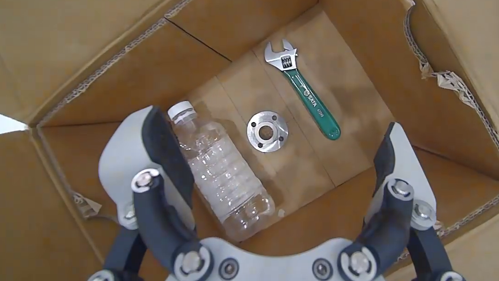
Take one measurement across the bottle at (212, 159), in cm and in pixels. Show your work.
True size ~ 20.8 cm
Edges: (176, 104), (259, 231)
Apparent size = sqrt((259 - 176)**2 + (231 - 104)**2) = 152 px
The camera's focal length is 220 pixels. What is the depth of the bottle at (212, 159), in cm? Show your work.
Depth = focal length * true size / apparent size = 220 * 20.8 / 152 = 30.1 cm
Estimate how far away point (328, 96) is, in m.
0.297
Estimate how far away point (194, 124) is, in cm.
30.4
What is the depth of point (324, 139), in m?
0.299
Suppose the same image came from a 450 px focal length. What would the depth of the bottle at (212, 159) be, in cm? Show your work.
Depth = focal length * true size / apparent size = 450 * 20.8 / 152 = 61.6 cm
